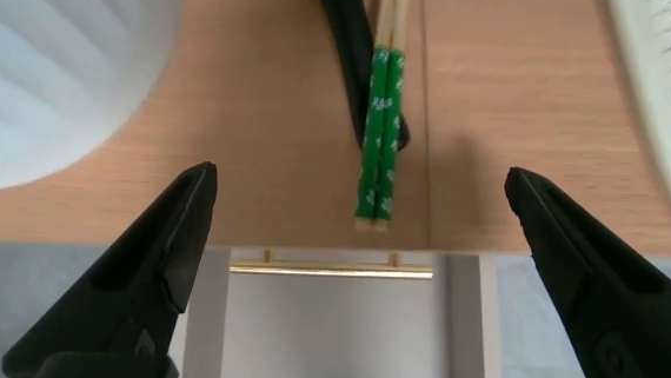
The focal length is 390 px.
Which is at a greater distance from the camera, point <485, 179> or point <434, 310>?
point <434, 310>

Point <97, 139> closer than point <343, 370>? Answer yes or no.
Yes

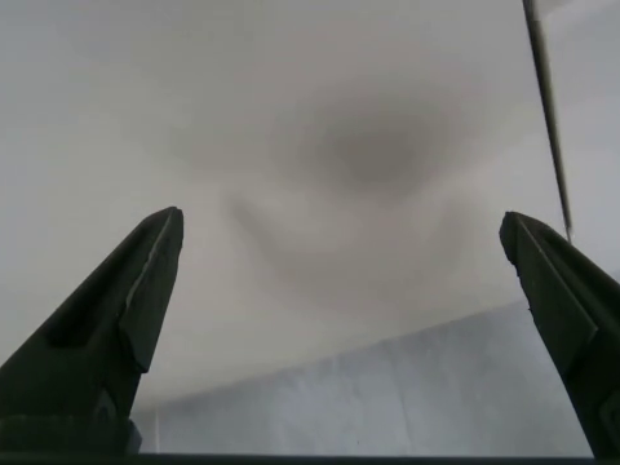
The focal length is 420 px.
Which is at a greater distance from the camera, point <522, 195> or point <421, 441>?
point <421, 441>

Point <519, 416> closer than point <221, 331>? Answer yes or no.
No

